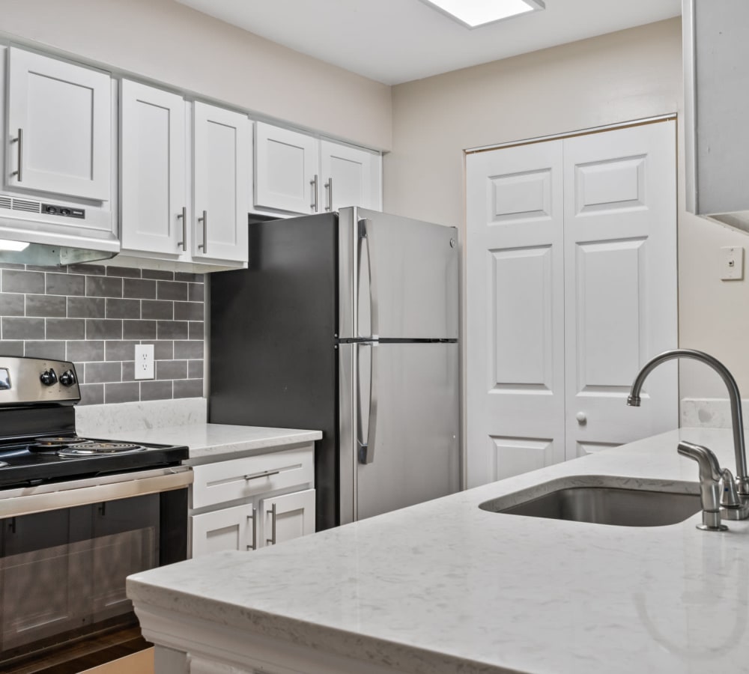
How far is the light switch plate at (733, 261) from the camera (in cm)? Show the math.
Edge pixels: (732, 246), (732, 281)
True span: about 13.1 cm
Span in the image = 281 - 246 = 35 px
Focal length: about 770 px
Depth = focal length * true span / span in the image = 770 * 13.1 / 35 = 288.2 cm
